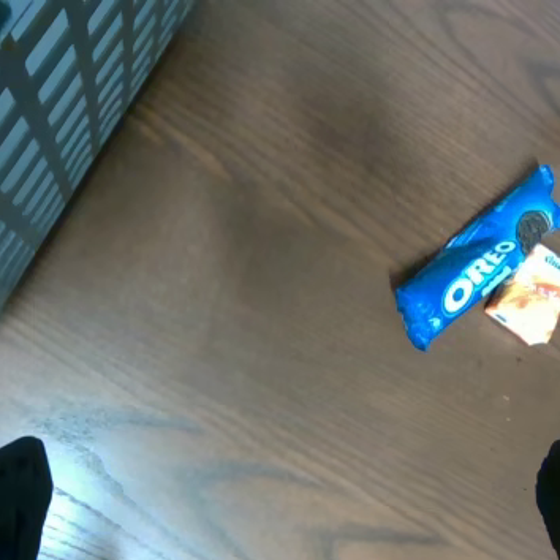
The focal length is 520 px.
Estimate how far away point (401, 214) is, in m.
0.44
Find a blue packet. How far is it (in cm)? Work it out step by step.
Position in the image: (480, 260)
Opposite edges: (461, 232), (502, 280)
Size in the image = sqrt((502 - 461)^2 + (280 - 232)^2) = 63 px
Physical size: about 5.4 cm
Depth = focal length * physical size / size in the image = 520 * 5.4 / 63 = 44.6 cm
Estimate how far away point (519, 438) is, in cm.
44.0
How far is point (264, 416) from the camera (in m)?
0.39
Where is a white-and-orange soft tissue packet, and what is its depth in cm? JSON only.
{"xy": [529, 302], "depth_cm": 42.2}
